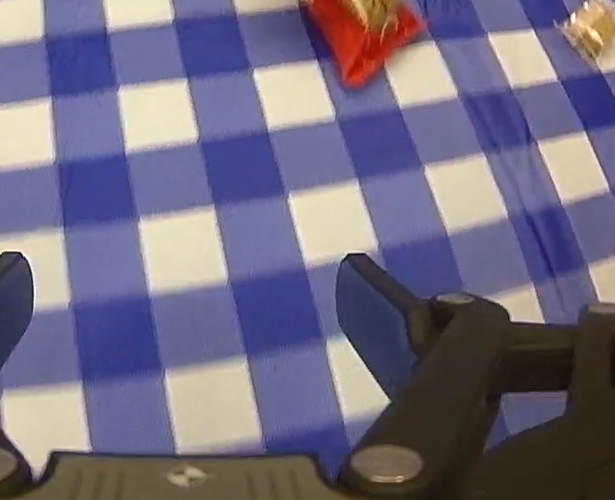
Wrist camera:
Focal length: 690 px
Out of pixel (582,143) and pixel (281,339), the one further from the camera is pixel (582,143).
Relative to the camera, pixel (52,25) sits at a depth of 268 millimetres.
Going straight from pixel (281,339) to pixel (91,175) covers 93 millimetres.
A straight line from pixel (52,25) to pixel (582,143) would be 237 millimetres long.
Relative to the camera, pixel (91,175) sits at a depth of 249 millimetres.
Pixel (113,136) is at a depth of 256 millimetres.
